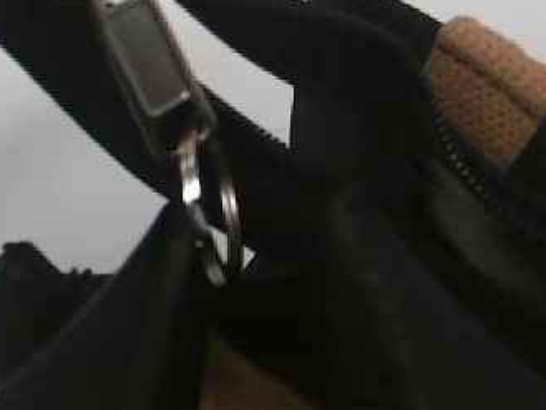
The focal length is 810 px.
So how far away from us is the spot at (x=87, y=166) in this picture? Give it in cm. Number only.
34.2
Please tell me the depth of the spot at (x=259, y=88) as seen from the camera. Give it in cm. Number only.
36.0
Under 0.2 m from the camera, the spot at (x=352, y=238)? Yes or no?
Yes.
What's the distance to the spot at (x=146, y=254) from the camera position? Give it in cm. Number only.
10.1
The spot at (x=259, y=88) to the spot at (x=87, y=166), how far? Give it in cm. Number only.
8.2
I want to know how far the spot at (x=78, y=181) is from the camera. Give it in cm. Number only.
33.9
